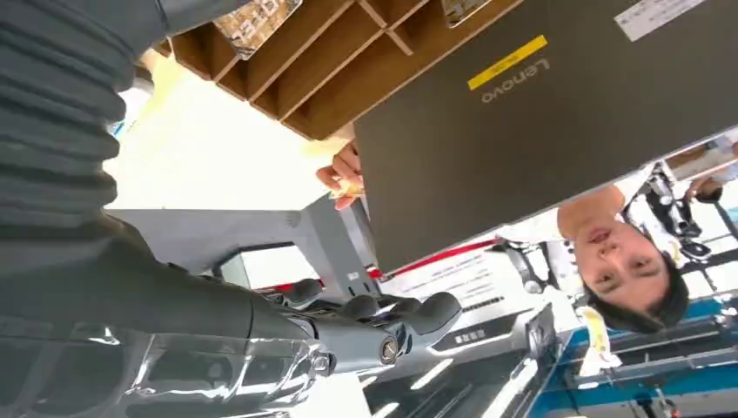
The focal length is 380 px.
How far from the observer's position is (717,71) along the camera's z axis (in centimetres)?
23.3

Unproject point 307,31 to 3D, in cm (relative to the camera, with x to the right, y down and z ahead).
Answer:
(-3.6, -10.4, 21.7)

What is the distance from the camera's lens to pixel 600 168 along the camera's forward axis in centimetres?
25.9

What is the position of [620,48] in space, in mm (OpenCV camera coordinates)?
(184, -119, 272)

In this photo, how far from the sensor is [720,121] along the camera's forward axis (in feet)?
0.737

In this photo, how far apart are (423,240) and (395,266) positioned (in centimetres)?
3.6

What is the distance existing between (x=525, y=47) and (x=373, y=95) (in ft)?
0.542

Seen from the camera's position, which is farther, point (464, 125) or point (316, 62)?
point (464, 125)

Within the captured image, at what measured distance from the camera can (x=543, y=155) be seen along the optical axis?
0.945ft

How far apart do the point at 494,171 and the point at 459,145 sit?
1.79 inches

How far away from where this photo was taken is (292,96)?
25.5cm

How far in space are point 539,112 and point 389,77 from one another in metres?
0.136

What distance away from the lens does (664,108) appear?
0.245 metres

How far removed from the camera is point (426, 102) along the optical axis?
14.95 inches

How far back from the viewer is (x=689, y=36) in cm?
24.8

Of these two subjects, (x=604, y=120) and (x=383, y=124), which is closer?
(x=604, y=120)

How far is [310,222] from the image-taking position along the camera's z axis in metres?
1.440

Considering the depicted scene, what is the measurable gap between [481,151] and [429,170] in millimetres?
52

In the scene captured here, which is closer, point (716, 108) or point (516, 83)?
point (716, 108)

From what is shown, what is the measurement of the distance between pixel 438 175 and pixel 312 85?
15.1 cm

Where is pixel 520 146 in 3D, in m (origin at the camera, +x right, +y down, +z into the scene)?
(0.121, -0.052, 0.302)
